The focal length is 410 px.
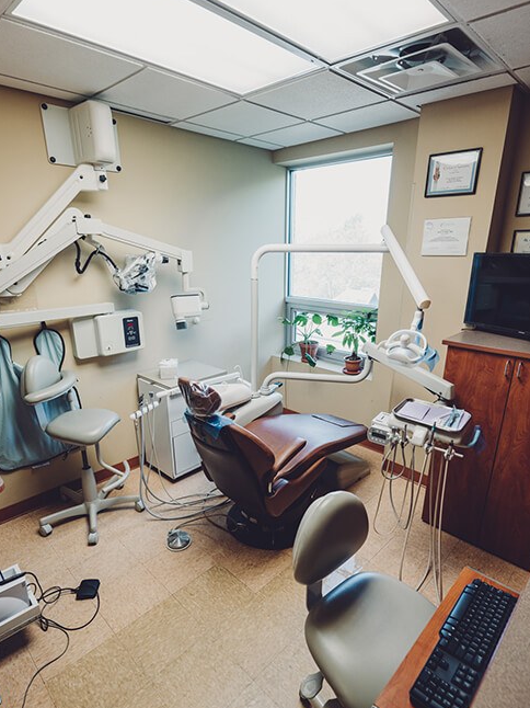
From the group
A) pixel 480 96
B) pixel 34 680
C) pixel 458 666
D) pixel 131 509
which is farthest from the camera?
pixel 131 509

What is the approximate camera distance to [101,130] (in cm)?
233

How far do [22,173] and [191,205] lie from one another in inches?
44.4

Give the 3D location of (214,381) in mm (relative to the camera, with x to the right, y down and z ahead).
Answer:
(-353, 201, 2842)

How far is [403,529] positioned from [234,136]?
117 inches

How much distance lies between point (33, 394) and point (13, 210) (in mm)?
1027

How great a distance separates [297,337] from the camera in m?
4.08

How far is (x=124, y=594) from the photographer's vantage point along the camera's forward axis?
195 cm

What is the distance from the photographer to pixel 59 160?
2451mm

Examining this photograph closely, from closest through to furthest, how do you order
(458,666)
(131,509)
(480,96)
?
1. (458,666)
2. (480,96)
3. (131,509)

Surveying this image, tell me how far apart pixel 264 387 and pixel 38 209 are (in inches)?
67.7

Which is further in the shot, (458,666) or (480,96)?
(480,96)

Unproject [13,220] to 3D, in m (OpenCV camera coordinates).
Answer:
(-1.40, -0.74, 2.35)

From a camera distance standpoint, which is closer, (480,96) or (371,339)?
(480,96)

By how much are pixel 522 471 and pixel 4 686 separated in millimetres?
2467

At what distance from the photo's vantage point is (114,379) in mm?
2917

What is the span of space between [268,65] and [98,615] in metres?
2.65

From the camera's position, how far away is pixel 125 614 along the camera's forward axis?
1847 millimetres

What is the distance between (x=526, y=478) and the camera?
2017mm

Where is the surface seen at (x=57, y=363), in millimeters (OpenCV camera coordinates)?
(-1296, 65, 2577)

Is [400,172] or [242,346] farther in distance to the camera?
[242,346]

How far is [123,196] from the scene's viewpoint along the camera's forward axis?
2.77m

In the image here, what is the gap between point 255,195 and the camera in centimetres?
358
